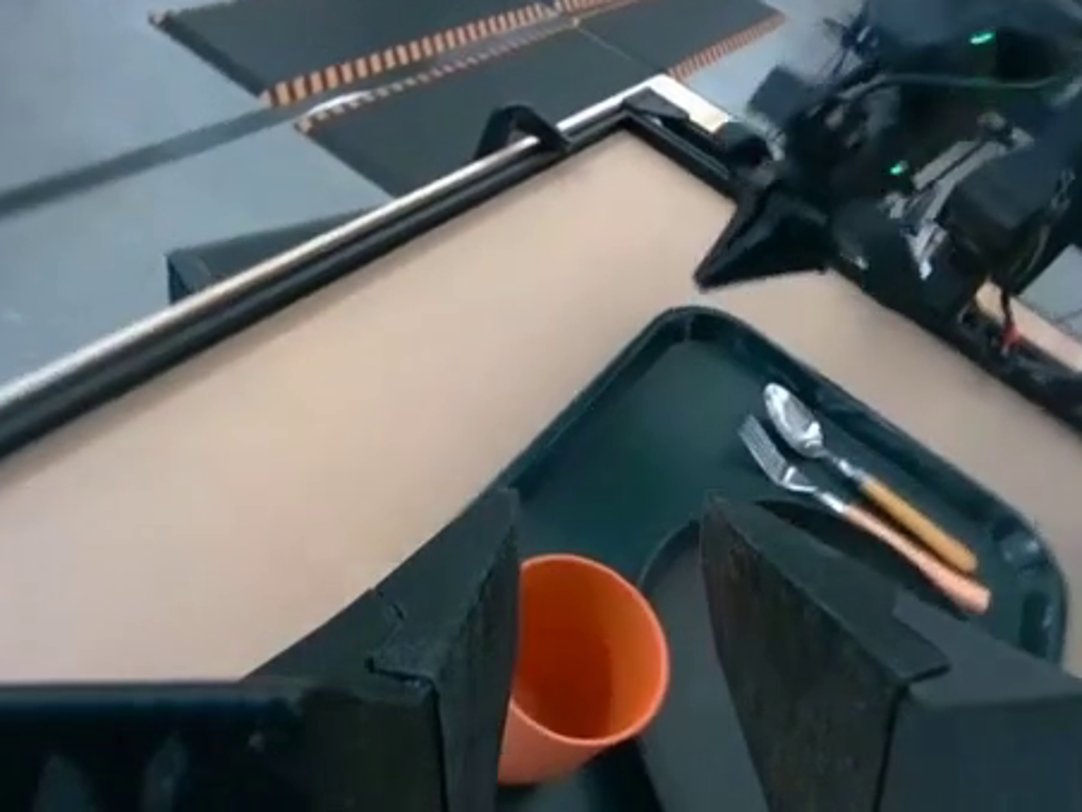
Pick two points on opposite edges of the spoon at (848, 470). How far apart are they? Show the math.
Actual size ~ 19.9 cm
Edge pixels: (765, 397), (963, 570)
Size in pixels = sqrt((963 - 765)**2 + (570 - 397)**2) = 263 px
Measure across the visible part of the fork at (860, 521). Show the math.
Actual size ~ 21.4 cm
Edge pixels: (740, 432), (983, 611)
Size in pixels = sqrt((983 - 740)**2 + (611 - 432)**2) = 302 px
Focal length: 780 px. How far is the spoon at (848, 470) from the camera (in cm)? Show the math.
Depth = focal length * actual size / size in pixels = 780 * 19.9 / 263 = 59.0 cm
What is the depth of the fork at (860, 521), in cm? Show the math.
Depth = focal length * actual size / size in pixels = 780 * 21.4 / 302 = 55.3 cm
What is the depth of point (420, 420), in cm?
47.3
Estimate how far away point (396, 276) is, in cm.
54.2
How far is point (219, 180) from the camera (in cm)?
181.5
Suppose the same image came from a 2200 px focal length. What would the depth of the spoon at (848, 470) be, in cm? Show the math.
Depth = focal length * actual size / size in pixels = 2200 * 19.9 / 263 = 166.5 cm
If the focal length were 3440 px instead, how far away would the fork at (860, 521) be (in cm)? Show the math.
Depth = focal length * actual size / size in pixels = 3440 * 21.4 / 302 = 243.8 cm
